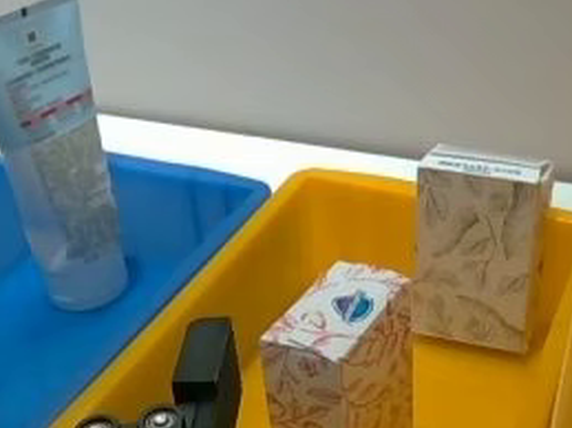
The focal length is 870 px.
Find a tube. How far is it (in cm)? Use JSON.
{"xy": [23, 56], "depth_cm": 43.4}
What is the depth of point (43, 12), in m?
0.444
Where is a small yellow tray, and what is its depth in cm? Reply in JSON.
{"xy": [480, 398], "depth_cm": 44.4}
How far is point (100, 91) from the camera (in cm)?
74.3
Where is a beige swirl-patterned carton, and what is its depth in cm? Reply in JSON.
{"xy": [336, 358], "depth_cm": 31.8}
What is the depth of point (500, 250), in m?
0.439
